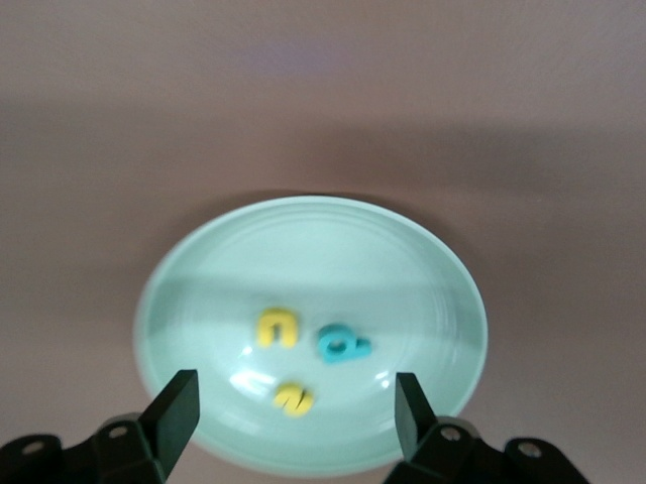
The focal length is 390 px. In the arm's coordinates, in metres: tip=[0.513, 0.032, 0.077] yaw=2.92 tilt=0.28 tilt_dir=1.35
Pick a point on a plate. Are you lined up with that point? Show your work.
Plate: at (297, 301)
Going straight down, the gripper lands at: (305, 295)
Error right in the image ≈ -0.005 m
Error up in the image ≈ -0.005 m
Image right, in the arm's axes = (cos(yaw), sin(yaw)) = (cos(2.92), sin(2.92)) = (-0.976, 0.220)
Image up, in the arm's axes = (-sin(yaw), cos(yaw)) = (-0.220, -0.976)
Move = error right × image right + error up × image up = -0.005 × (-0.976, 0.220) + (-0.005) × (-0.220, -0.976) = (0.006, 0.004) m
Goal = tip + move = (0.513, 0.032) + (0.006, 0.004) = (0.519, 0.036) m
Distance to move = √(0.006² + 0.004²) = 0.007 m
Lined up (within 0.02 m)? 0.007 < 0.02, so yes
